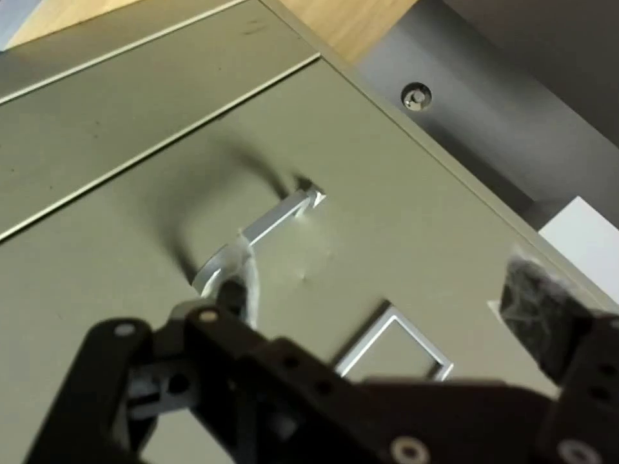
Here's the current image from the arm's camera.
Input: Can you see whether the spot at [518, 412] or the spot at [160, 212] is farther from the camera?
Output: the spot at [160, 212]
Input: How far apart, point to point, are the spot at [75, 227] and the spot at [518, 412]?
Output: 28.0 cm
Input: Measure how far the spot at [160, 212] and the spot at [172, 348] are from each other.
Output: 22.2 cm
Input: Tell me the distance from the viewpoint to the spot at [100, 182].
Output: 31.4 cm
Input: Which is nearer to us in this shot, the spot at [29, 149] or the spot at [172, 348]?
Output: the spot at [172, 348]
